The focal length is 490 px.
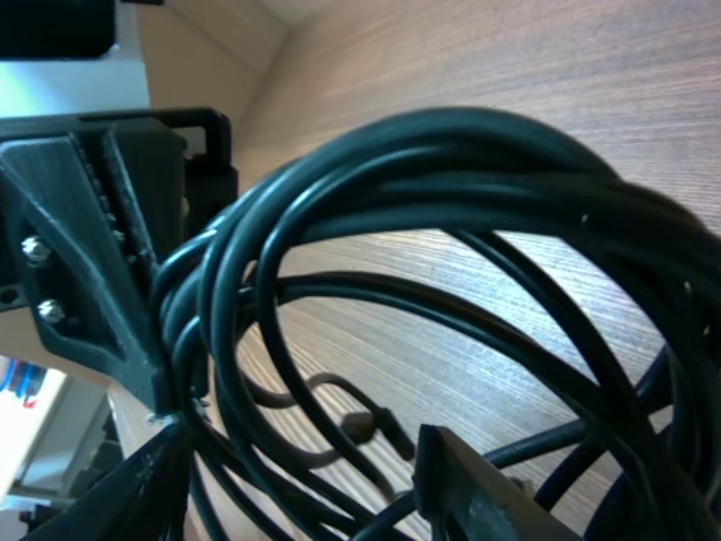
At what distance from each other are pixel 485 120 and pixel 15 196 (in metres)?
0.11

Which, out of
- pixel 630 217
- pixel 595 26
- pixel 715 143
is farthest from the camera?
pixel 595 26

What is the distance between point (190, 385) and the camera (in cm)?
9.7

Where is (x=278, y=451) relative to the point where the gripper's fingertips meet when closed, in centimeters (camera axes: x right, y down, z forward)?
(-0.7, 0.2, 0.4)

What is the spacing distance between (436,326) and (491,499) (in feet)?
0.95

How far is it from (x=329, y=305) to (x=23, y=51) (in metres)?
0.36

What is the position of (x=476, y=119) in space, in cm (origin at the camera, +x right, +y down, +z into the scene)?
(1.6, -2.1, 6.8)

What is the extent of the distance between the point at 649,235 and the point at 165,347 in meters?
0.09

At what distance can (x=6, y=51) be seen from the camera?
114mm

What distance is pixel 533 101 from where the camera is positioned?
14.79 inches

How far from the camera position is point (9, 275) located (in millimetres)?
135

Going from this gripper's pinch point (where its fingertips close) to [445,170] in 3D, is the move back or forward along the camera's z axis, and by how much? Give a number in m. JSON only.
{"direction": "back", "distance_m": 0.024}

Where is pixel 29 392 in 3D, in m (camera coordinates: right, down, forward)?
(-1.383, 0.514, 1.897)

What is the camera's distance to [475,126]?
0.223 ft

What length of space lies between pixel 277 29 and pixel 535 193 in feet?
3.21

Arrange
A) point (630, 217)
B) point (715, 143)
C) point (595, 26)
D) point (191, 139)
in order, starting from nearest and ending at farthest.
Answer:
point (630, 217) < point (191, 139) < point (715, 143) < point (595, 26)

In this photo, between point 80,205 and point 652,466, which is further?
point 80,205

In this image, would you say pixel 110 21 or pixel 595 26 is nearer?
pixel 110 21

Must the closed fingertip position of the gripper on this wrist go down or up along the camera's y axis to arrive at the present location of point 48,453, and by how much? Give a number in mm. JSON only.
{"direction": "down", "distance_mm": 740}

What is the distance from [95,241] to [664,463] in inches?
4.58

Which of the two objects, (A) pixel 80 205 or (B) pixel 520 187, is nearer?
(B) pixel 520 187

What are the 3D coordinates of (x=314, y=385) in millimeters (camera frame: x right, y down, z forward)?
(-40, 99, 420)

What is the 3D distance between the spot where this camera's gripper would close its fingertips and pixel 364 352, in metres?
0.30

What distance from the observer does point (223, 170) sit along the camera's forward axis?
0.18 metres

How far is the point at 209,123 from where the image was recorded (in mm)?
165

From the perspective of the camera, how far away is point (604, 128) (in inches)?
12.64

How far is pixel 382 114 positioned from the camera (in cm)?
53.3
